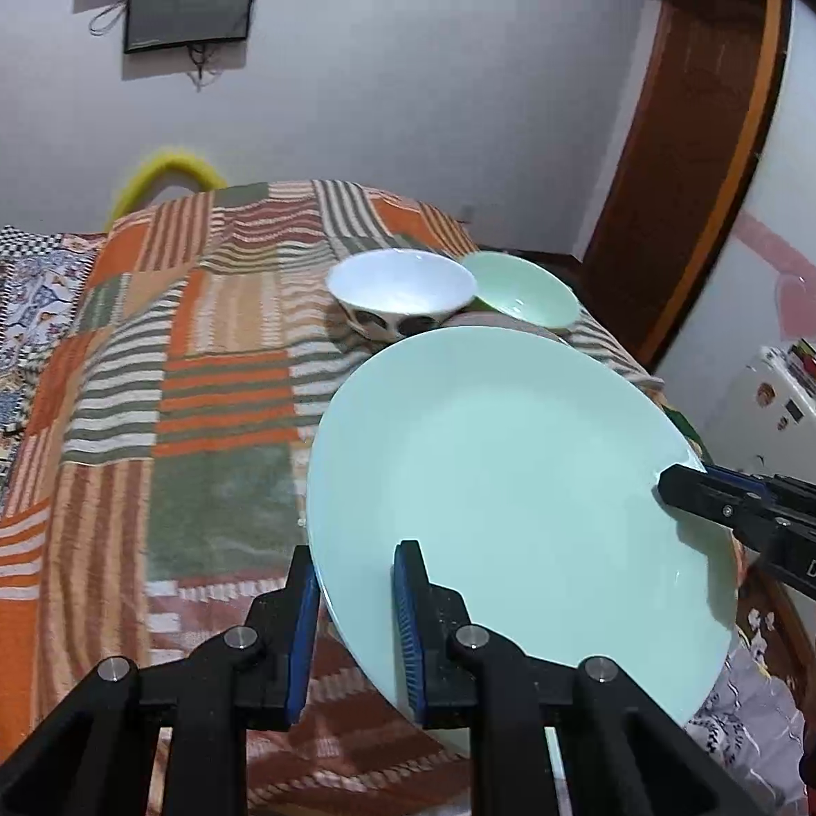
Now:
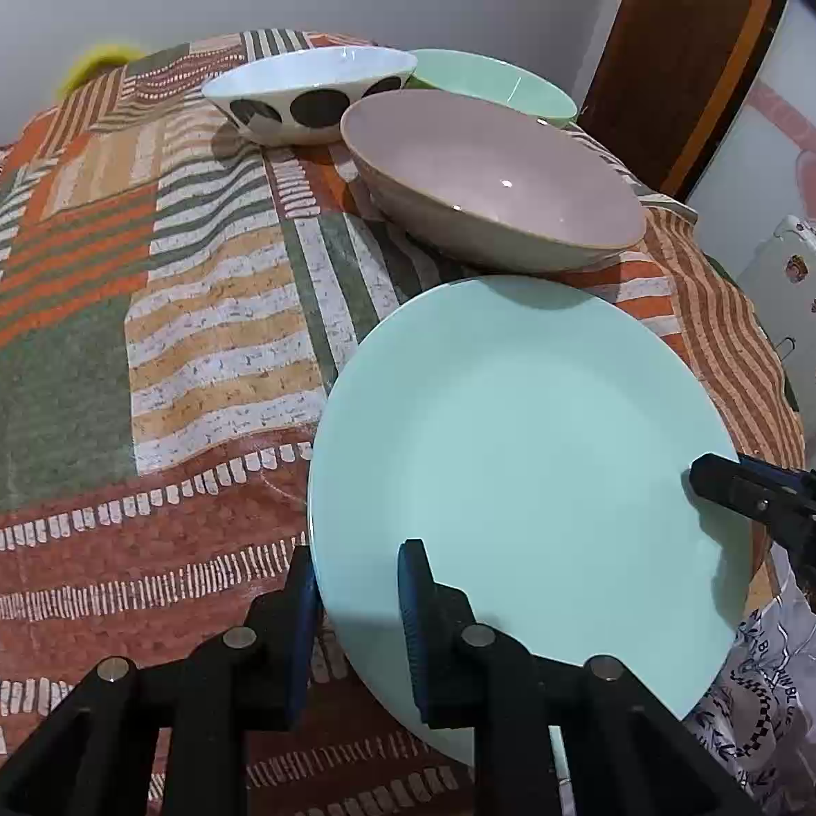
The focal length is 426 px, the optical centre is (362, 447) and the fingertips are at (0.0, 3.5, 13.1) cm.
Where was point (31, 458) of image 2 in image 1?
[224, 544]
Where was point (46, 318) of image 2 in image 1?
[217, 445]
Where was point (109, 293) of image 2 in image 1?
[269, 438]
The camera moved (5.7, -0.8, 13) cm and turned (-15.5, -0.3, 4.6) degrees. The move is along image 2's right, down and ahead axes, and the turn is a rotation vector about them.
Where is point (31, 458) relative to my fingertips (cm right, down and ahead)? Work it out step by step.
Match in image 1: (224, 544)
Lens distortion: too large to triangulate
Depth by eye ≈ 14.7 cm
Right of the camera ≈ -14.7 cm
Down from the camera ≈ 0.5 cm
Offset = (right, down, depth) − fingertips = (-14.7, 0.5, 14.7) − (0.0, 3.5, 13.1) = (-14.7, -3.0, 1.6) cm
Between the fingers? no
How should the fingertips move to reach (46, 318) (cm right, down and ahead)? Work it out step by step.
Match in image 1: (217, 445)
Lens distortion: too large to triangulate
Depth by eye ≈ 17.3 cm
Right of the camera ≈ -16.9 cm
Down from the camera ≈ -6.9 cm
Offset = (right, down, depth) − fingertips = (-16.9, -6.9, 17.3) − (0.0, 3.5, 13.1) = (-16.9, -10.4, 4.2) cm
Between the fingers? no
